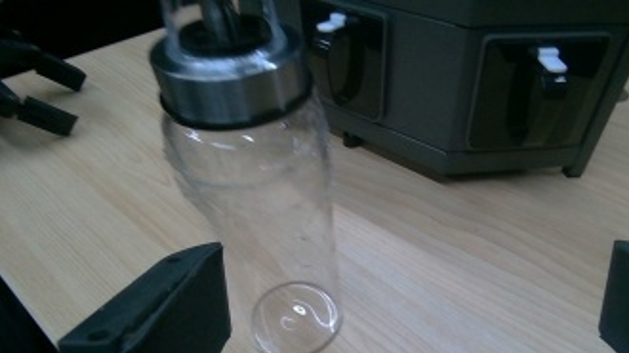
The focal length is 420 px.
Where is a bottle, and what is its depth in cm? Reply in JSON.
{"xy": [246, 130], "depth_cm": 13.1}
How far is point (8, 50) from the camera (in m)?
0.395
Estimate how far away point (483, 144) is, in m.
0.305
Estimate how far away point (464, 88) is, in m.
0.276
